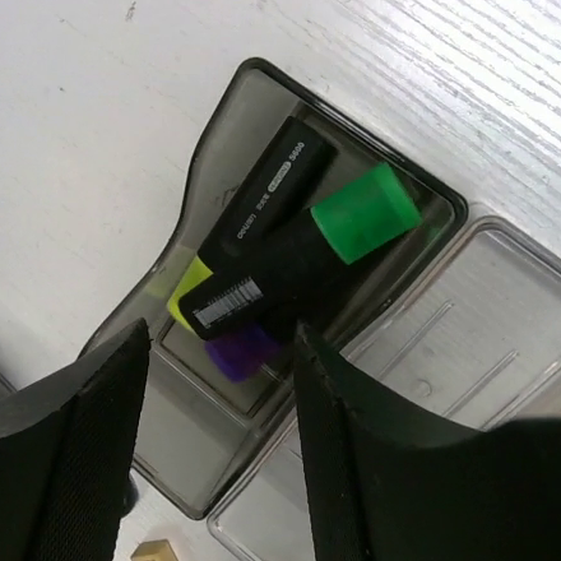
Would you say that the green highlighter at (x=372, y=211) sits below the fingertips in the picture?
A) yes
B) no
B)
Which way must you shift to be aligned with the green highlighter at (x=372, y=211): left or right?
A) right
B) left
A)
